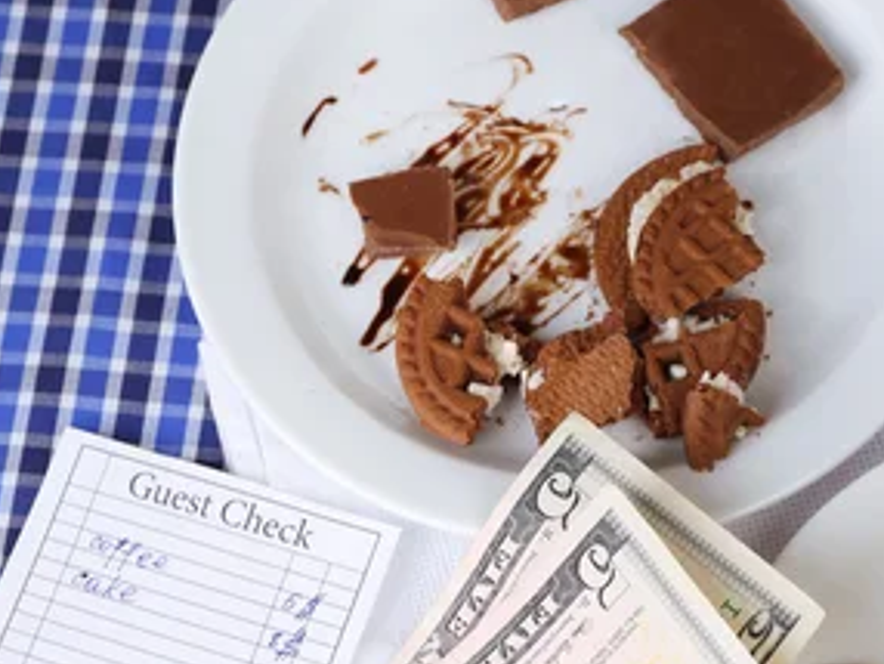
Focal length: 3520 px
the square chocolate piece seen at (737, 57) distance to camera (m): 0.777
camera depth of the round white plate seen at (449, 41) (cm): 79.5
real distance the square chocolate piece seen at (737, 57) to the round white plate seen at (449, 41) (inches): 2.6
